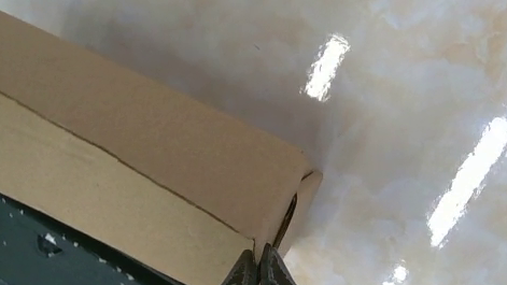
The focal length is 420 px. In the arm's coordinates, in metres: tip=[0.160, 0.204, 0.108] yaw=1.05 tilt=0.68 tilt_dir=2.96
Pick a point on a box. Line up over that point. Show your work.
Box: at (169, 180)
Going straight down, the gripper lands at: (307, 196)
Offset right in the image: about -0.034 m
Offset up in the image: about 0.025 m
Image right, in the arm's axes = (cos(yaw), sin(yaw)) = (cos(1.05), sin(1.05)) = (0.498, 0.867)
Image up, in the arm's axes = (-sin(yaw), cos(yaw)) = (-0.867, 0.498)
Move = offset right * image right + offset up * image up = -0.034 * (0.498, 0.867) + 0.025 * (-0.867, 0.498) = (-0.039, -0.017) m
Target = tip + move = (0.160, 0.204) + (-0.039, -0.017) = (0.121, 0.187) m
Length of the move = sqrt((-0.039)^2 + (-0.017)^2) = 0.043 m
Lined up before the move (within 0.02 m)? 0.043 >= 0.02, so no
